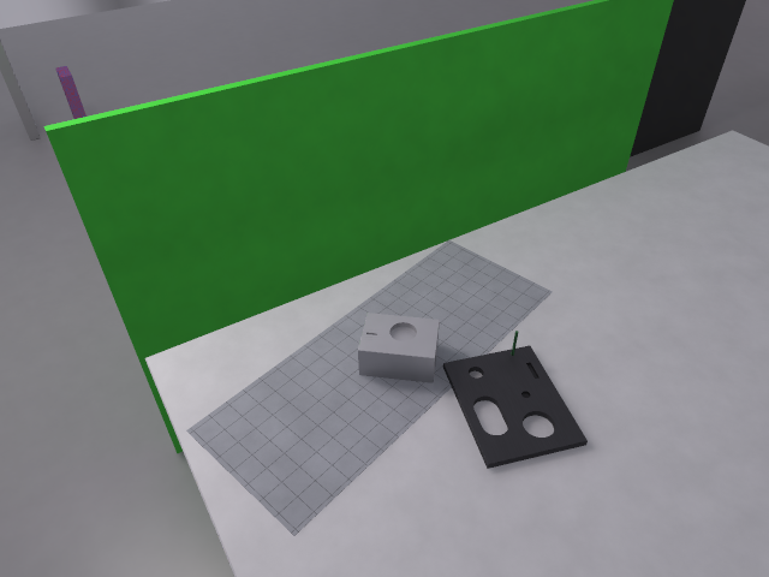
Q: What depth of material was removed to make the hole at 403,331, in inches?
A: around 0.4 inches
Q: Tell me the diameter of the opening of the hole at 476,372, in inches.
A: around 0.9 inches
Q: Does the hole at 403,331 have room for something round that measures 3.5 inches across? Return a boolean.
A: false
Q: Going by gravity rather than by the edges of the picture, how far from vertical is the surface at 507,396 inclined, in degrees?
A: around 90 deg
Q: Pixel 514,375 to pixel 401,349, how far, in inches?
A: around 7.2 inches
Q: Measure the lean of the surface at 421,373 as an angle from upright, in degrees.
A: around 0 deg
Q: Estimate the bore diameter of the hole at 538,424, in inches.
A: around 1.8 inches
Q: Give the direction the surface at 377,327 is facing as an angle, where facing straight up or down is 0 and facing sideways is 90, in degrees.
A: around 2 deg
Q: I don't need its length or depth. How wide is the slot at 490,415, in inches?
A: around 1.6 inches
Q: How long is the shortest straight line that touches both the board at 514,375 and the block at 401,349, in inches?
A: around 0.5 inches
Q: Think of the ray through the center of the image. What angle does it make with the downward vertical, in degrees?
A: around 49 deg
